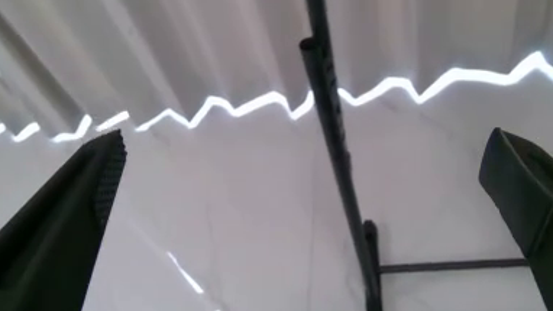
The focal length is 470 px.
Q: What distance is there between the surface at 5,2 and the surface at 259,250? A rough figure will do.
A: about 1.0 m
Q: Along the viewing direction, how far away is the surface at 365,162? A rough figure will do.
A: about 1.3 m
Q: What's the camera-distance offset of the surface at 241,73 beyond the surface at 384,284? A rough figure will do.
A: about 0.3 m
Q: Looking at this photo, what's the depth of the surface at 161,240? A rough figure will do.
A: about 1.3 m
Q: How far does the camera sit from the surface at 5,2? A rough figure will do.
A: about 1.2 m
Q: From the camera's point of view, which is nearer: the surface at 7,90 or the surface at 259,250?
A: the surface at 259,250
